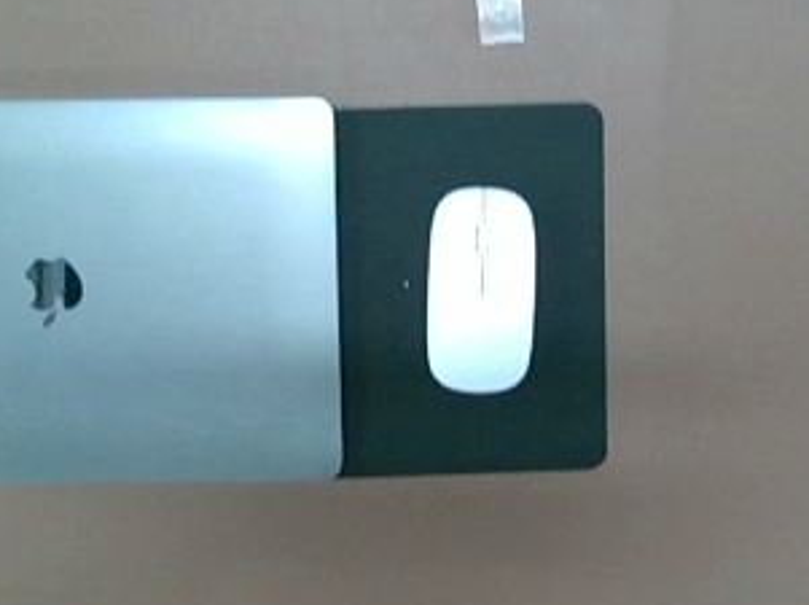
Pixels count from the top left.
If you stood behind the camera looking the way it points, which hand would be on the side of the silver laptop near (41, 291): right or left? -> left
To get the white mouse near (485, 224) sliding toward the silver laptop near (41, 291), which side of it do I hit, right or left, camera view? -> right
